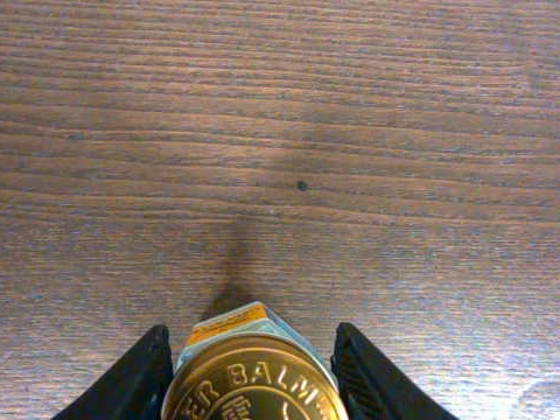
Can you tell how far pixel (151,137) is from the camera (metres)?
Depth: 0.131 metres.
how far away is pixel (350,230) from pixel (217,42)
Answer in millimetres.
Estimated: 84 millimetres.
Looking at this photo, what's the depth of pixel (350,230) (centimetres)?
About 13.6 centimetres from the camera.
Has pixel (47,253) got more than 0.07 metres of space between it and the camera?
Yep
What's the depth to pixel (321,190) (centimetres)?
Estimated at 13.7 centimetres.
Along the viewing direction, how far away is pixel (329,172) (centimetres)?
Maybe 13.8 centimetres.
